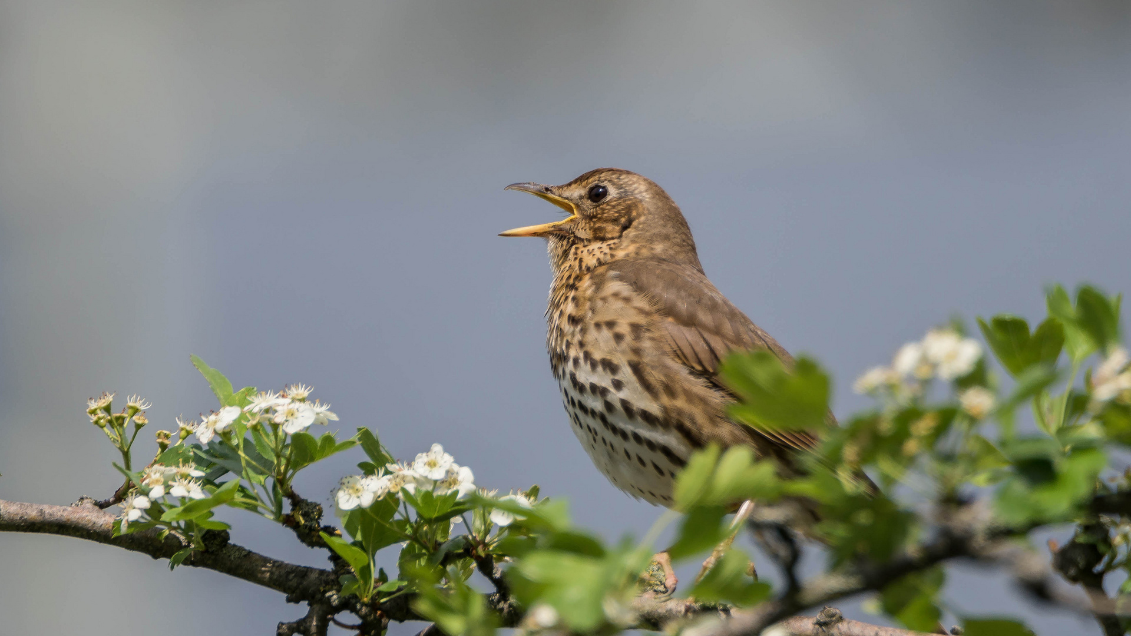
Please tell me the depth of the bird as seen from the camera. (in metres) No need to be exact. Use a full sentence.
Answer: From the viewpoint of this photo, the bird is 0.39 meters away.
